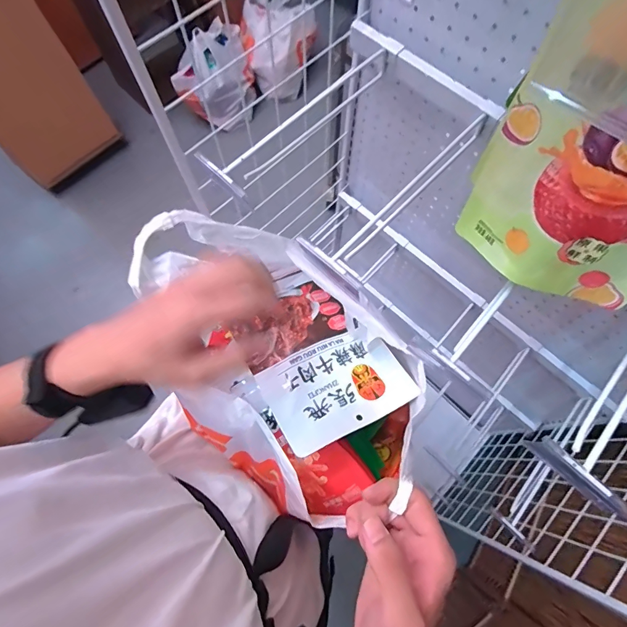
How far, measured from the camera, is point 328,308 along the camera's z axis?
21.13 inches

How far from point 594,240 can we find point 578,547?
1.715 feet

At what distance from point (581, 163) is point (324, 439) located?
33.7cm

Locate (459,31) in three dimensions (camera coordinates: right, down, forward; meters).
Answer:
(0.168, -0.324, 0.448)

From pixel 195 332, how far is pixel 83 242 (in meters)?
1.913

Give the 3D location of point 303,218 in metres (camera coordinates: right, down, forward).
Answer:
(-0.021, -0.204, 0.837)

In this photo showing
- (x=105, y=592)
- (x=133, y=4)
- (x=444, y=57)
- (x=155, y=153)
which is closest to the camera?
(x=105, y=592)

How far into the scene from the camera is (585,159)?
254 mm

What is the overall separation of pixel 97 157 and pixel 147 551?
183.1 cm

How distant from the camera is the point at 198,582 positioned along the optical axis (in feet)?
0.951

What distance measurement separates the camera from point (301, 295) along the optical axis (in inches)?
21.21

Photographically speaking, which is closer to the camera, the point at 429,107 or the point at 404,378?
the point at 404,378

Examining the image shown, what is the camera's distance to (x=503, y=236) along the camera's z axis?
0.325m

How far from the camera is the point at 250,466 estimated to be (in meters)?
0.516

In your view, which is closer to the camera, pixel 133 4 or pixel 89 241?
pixel 133 4

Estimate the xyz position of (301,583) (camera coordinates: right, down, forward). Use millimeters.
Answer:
(-14, 318, 459)

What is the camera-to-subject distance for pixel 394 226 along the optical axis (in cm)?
82.7

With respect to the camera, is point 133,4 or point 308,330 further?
point 308,330

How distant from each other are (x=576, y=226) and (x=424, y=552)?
253 mm

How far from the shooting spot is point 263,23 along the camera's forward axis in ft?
1.359

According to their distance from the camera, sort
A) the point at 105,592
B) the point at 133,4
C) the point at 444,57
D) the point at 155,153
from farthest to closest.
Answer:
the point at 155,153 → the point at 444,57 → the point at 133,4 → the point at 105,592

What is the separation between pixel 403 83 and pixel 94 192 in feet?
5.557

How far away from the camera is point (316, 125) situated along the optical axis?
607 mm
